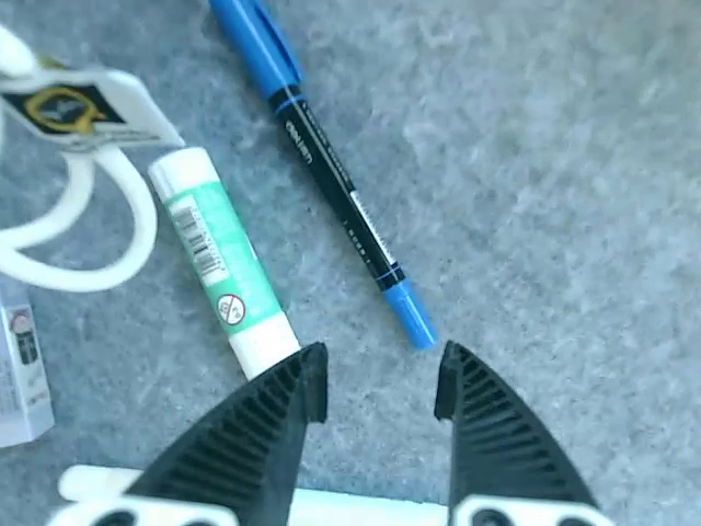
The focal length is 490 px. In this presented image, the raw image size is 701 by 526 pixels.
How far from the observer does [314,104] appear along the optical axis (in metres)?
0.172

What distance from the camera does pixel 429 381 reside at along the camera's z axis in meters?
0.177

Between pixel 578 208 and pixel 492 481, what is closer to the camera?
pixel 492 481

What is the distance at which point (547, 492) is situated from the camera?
8.0 cm

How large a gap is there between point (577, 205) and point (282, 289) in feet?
0.362

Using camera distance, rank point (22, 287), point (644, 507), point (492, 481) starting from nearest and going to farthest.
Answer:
point (492, 481), point (22, 287), point (644, 507)

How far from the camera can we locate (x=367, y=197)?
0.174 meters

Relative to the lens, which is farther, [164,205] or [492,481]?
[164,205]

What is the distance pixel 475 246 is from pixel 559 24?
0.283 ft

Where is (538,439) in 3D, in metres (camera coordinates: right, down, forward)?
(0.033, 0.033, 0.093)

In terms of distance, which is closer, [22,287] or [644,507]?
[22,287]

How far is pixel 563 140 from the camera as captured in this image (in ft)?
0.588

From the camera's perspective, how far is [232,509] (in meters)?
0.077

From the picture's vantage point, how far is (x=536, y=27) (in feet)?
0.588

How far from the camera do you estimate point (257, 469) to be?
8.6cm

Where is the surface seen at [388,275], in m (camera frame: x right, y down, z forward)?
(0.009, 0.004, 0.166)

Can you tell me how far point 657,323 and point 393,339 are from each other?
9.7cm

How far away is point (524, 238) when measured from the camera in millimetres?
178

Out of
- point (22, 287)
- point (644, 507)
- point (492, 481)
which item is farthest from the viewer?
point (644, 507)

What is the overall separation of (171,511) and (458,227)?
0.430ft

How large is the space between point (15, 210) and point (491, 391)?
0.160m

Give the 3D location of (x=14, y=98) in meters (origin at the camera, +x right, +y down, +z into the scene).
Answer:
(-0.063, -0.030, 0.089)

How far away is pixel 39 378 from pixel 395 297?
0.394ft
